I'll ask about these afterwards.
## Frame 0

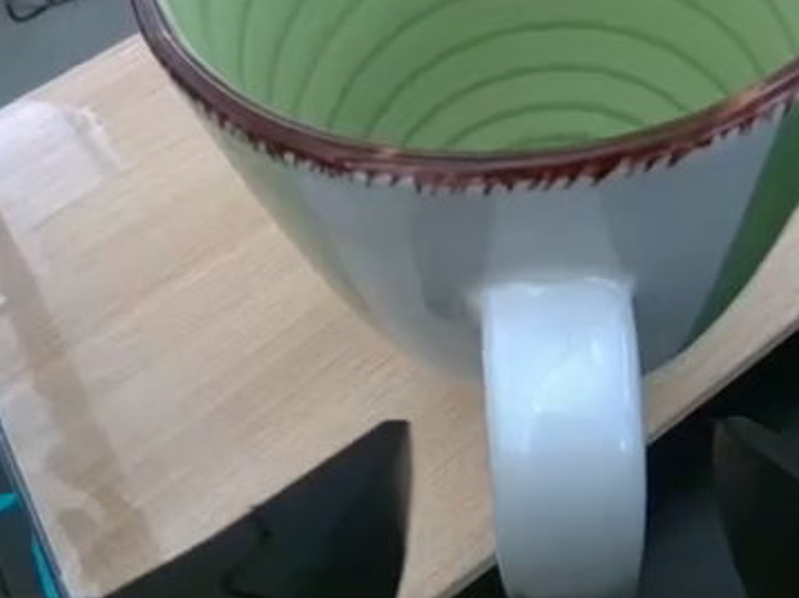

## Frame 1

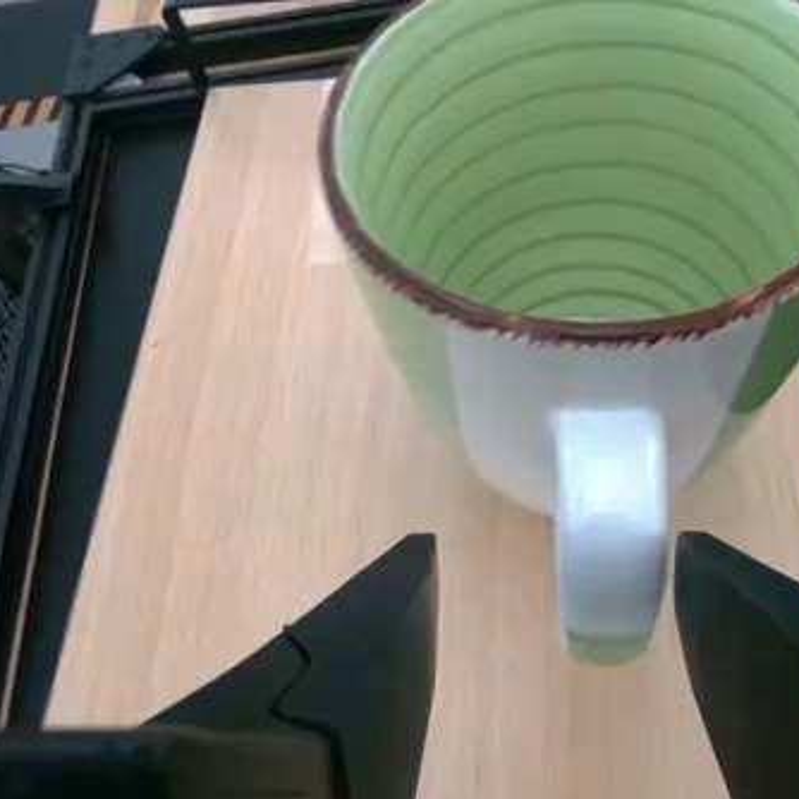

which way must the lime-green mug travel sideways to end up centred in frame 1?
left
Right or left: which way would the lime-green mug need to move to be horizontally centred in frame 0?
left
